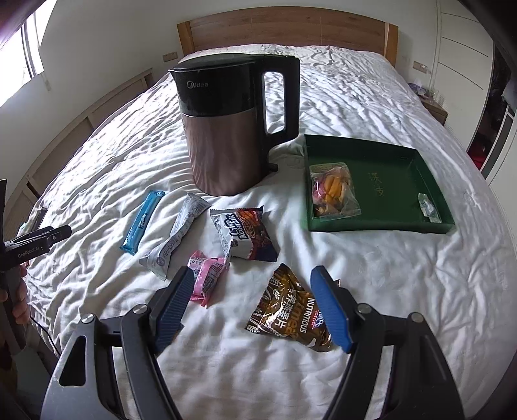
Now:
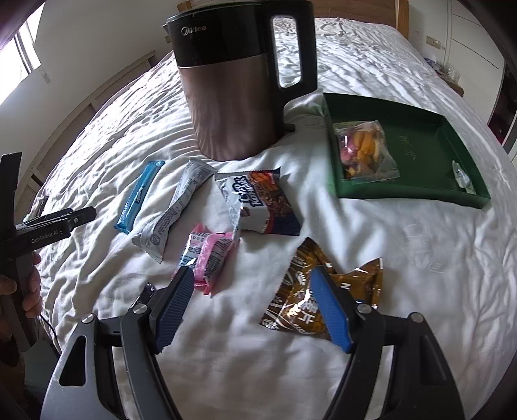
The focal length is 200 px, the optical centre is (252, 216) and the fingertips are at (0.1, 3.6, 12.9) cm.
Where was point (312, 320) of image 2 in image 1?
[285, 325]
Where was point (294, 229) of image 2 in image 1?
[272, 256]
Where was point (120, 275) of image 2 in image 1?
[127, 289]
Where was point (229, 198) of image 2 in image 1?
[221, 231]
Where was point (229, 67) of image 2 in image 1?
[225, 119]
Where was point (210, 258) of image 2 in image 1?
[207, 278]
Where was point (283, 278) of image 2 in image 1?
[263, 294]
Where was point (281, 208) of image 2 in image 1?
[262, 241]
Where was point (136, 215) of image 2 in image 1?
[141, 239]
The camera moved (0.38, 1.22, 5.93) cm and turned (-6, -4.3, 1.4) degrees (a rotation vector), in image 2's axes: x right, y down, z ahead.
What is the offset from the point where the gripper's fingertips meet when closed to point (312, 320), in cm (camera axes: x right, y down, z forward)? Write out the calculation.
In image 1: (285, 325)
Lens distortion: too large to triangulate
Depth ≈ 14.4 cm
Right of the camera ≈ 5.0 cm
Down from the camera ≈ 8.6 cm
From the fingertips = (right, down, depth) - fingertips = (5.0, 8.6, 14.4) - (0.1, 3.6, 12.9) = (4.9, 5.0, 1.5) cm
Between the fingers? no
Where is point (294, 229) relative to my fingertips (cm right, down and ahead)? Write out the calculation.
In image 1: (272, 256)
Lens distortion: small
Without the rotation = (272, 256) rotated by (6, 4.3, -1.4) degrees = (288, 234)
Parallax in x = 288 - 294 = -6 px, too small to triangulate
Depth ≈ 20.4 cm
Right of the camera = (x - centre x) * depth / focal length = (294 - 252) * 20.4 / 200 = 4.3 cm
Down from the camera = (y - centre y) * depth / focal length = (229 - 216) * 20.4 / 200 = 1.3 cm
From the fingertips = (right, down, depth) - fingertips = (4.3, 1.3, 20.4) - (0.1, 3.6, 12.9) = (4.2, -2.3, 7.5) cm
Between the fingers? no
